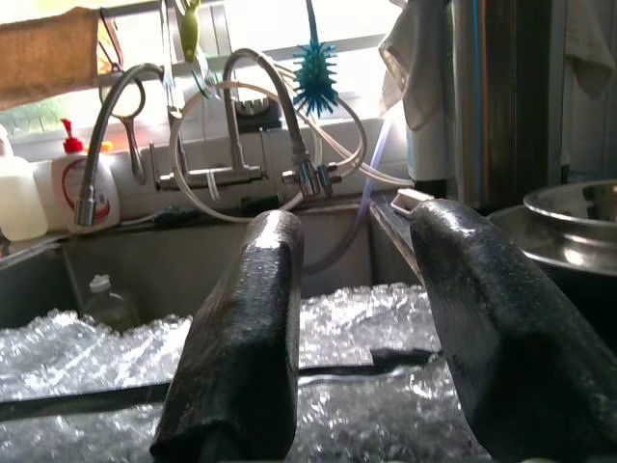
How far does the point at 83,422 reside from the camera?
0.499ft

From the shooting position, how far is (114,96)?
0.489 m

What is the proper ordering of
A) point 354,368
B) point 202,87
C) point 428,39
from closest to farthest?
point 354,368
point 428,39
point 202,87

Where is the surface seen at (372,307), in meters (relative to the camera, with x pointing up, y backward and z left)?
(-0.042, -0.193, -0.034)

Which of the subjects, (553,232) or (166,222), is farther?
(166,222)

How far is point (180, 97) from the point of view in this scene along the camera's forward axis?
1.999 feet

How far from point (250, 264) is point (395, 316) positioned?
0.133 meters

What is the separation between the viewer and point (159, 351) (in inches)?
7.31

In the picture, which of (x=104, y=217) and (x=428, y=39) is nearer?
(x=428, y=39)

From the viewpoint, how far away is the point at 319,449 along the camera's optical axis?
0.135m

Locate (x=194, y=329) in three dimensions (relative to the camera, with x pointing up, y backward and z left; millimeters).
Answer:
(-17, -61, 18)

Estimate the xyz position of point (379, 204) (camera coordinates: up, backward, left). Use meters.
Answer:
(0.028, -0.525, -0.101)

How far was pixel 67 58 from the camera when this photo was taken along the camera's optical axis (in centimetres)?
63.8

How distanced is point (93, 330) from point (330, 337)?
0.139 metres

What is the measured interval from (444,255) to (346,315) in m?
0.120

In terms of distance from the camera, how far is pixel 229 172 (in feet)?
2.011

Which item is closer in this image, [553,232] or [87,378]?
[87,378]

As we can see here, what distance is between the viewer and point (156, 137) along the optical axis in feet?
2.162

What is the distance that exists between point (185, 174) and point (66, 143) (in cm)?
21.0

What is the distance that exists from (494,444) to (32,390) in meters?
0.191

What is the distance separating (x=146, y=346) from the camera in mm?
191

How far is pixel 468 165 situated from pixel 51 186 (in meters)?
0.638

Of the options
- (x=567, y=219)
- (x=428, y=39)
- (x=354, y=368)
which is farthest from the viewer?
(x=428, y=39)
